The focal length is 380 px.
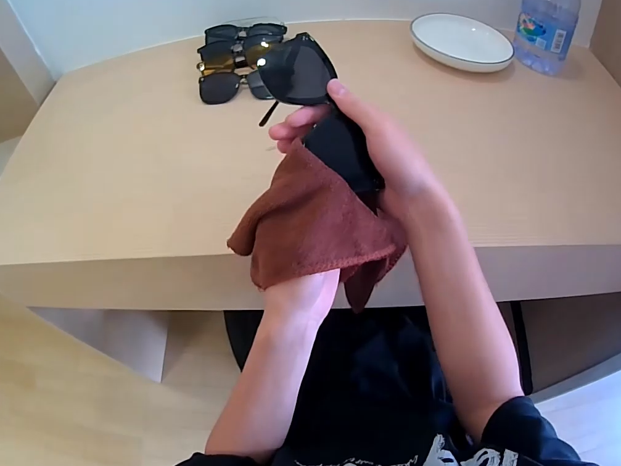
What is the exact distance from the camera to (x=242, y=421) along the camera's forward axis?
12.60 inches

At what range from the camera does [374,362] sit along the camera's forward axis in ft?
1.545

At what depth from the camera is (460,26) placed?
513 mm

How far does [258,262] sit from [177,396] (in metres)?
0.927

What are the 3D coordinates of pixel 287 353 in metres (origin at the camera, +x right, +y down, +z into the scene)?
(-0.017, 0.096, 0.294)

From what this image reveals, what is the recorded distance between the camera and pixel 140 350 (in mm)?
956

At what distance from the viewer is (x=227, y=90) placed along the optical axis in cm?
50.8

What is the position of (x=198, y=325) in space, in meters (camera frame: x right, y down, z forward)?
(-0.345, 0.285, 1.119)

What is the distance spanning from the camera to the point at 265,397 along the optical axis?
30.5 cm

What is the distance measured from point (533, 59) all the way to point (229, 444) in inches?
28.36

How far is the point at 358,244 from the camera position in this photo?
27.8cm

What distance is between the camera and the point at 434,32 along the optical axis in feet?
1.687

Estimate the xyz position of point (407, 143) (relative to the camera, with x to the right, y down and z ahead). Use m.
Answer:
(0.073, -0.067, 0.272)

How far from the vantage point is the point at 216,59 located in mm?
543

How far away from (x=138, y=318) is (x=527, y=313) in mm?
1112
